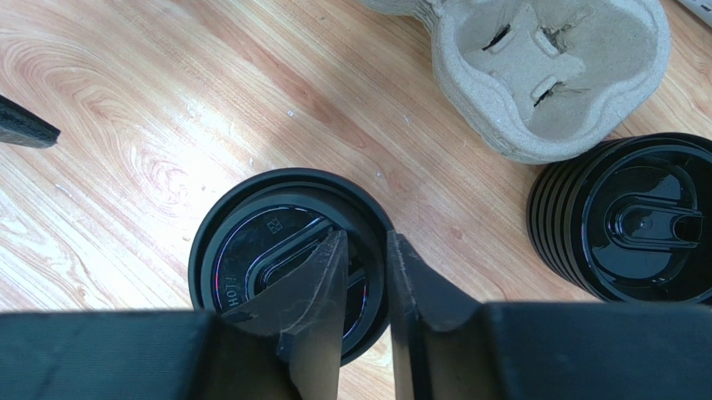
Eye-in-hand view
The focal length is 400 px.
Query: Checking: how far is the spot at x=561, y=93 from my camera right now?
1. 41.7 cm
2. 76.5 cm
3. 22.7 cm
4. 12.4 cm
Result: 3.
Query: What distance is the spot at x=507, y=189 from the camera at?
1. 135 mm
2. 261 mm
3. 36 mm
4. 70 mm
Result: 2.
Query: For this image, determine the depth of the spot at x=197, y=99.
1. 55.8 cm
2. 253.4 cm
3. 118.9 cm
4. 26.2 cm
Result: 4.
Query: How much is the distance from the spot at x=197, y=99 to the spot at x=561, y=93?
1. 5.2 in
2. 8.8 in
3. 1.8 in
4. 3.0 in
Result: 2.
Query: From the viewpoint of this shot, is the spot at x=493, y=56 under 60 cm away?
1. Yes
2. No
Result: 1.
